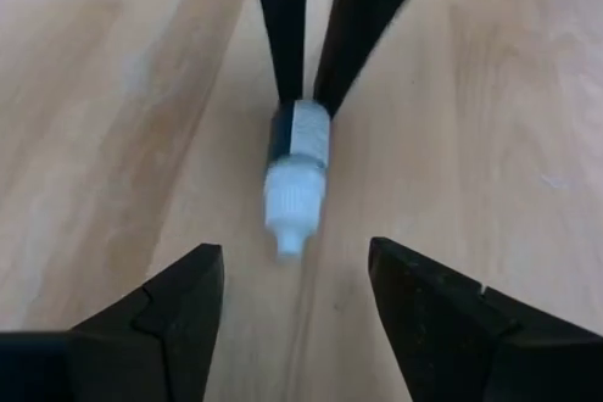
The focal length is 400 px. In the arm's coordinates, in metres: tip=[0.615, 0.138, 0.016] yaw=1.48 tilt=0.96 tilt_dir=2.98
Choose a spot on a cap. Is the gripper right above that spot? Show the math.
Cap: pixel (291, 195)
Going straight down, the gripper lands at: (295, 258)
Error right in the picture: about -0.002 m
Error up in the picture: about 0.014 m
Picture right, in the arm's axes = (cos(yaw), sin(yaw)) = (cos(1.48), sin(1.48)) = (0.091, 0.996)
Picture up, in the arm's axes = (-sin(yaw), cos(yaw)) = (-0.996, 0.091)
Move = error right * picture right + error up * picture up = -0.002 * (0.091, 0.996) + 0.014 * (-0.996, 0.091) = (-0.014, -0.001) m
Target = tip + move = (0.615, 0.138) + (-0.014, -0.001) = (0.601, 0.137) m
Distance to move = sqrt((-0.014)^2 + (-0.001)^2) = 0.014 m
Lined up (within 0.02 m)? 0.014 < 0.02, so yes
